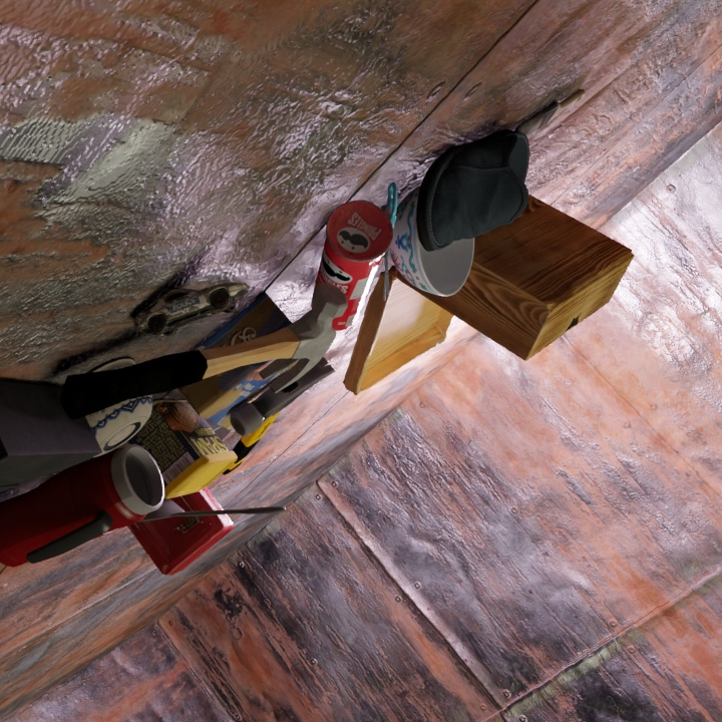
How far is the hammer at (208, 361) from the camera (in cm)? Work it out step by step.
Edge pixels: (67, 415), (346, 307)
Actual span parallel to the image plane ~ 30.6 cm
Span in pixels = sqrt((346 - 67)**2 + (415 - 307)**2) = 299 px
Focal length ~ 920 px
Distance = focal length * actual span / span in pixels = 920 * 30.6 / 299 = 94.2 cm
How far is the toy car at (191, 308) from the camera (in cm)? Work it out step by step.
Edge pixels: (135, 324), (246, 284)
Actual span parallel to the image plane ~ 11.1 cm
Span in pixels = sqrt((246 - 135)**2 + (324 - 284)**2) = 118 px
Distance = focal length * actual span / span in pixels = 920 * 11.1 / 118 = 86.5 cm
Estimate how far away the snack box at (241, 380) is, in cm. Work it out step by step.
Edge pixels: (188, 402), (286, 315)
Actual span parallel to the image plane ~ 16.4 cm
Span in pixels = sqrt((286 - 188)**2 + (402 - 315)**2) = 131 px
Distance = focal length * actual span / span in pixels = 920 * 16.4 / 131 = 115.2 cm
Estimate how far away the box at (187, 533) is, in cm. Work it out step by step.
Edge pixels: (147, 554), (219, 502)
Actual span parallel to the image plane ~ 13.6 cm
Span in pixels = sqrt((219 - 147)**2 + (554 - 502)**2) = 89 px
Distance = focal length * actual span / span in pixels = 920 * 13.6 / 89 = 140.6 cm
